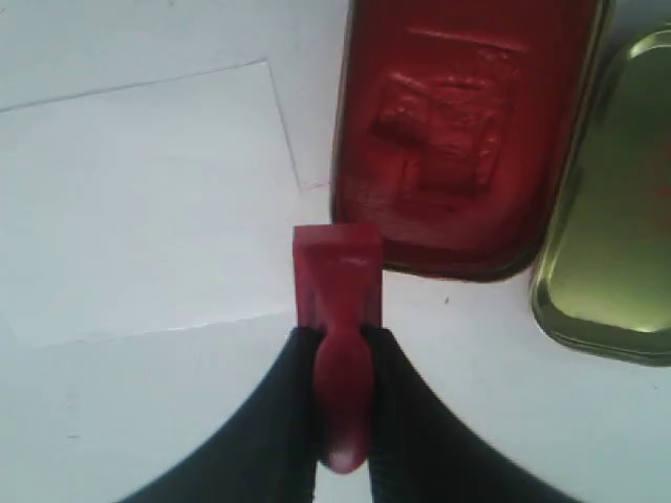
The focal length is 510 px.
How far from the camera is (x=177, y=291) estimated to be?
23.1 centimetres

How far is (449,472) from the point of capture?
0.213ft

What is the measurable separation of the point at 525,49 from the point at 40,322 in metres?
0.24

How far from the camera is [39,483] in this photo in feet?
0.92

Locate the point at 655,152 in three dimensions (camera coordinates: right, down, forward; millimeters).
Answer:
(124, -29, 202)

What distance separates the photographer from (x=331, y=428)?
9.4 cm

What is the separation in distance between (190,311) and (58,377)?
78 millimetres

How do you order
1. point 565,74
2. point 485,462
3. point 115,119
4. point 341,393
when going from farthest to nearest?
point 115,119
point 565,74
point 341,393
point 485,462

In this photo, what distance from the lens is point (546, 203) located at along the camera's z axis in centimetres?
19.6

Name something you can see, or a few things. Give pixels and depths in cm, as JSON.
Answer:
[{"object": "gold tin lid", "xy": [613, 210], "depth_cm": 21.0}, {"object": "white paper", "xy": [148, 200], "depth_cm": 21.7}, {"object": "red stamp", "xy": [338, 277], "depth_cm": 10.9}]

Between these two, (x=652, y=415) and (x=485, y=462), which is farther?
(x=652, y=415)

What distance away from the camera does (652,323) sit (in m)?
0.23

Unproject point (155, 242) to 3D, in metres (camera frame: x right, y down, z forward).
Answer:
(-0.077, 0.006, 0.224)

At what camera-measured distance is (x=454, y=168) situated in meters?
0.20

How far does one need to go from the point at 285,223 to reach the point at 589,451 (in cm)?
18.2

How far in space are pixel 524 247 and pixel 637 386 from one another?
9.9 centimetres

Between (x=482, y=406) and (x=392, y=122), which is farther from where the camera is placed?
(x=482, y=406)

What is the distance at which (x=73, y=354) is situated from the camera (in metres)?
0.25
